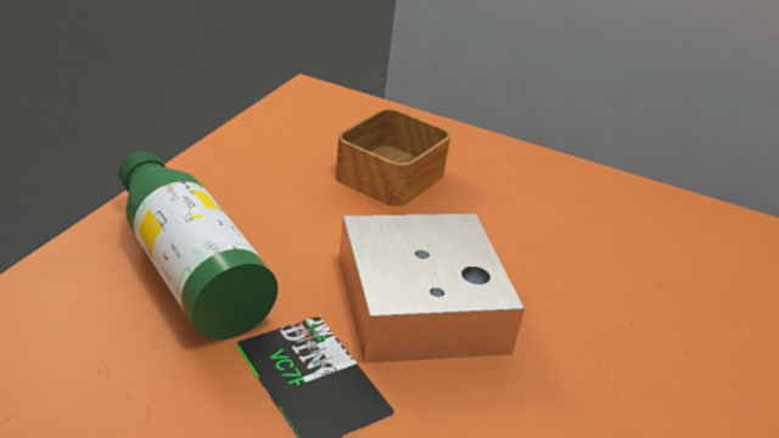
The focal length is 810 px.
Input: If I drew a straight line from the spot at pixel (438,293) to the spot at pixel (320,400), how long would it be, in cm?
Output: 9 cm
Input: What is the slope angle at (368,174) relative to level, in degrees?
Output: 90°
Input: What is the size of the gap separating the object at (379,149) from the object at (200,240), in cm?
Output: 12 cm
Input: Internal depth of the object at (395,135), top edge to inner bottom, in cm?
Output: 3 cm
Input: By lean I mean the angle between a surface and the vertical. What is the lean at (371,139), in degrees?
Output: 0°
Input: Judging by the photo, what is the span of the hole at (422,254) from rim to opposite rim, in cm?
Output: 1 cm
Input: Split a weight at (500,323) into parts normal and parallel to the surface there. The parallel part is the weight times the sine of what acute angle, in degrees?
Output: 90°
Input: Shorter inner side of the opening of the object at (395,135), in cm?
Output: 6 cm
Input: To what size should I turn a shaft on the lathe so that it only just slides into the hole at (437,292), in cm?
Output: 1 cm
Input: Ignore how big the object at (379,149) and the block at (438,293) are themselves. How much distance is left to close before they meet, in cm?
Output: 6 cm
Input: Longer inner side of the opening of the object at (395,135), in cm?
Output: 7 cm
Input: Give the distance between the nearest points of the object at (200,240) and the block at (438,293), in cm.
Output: 5 cm
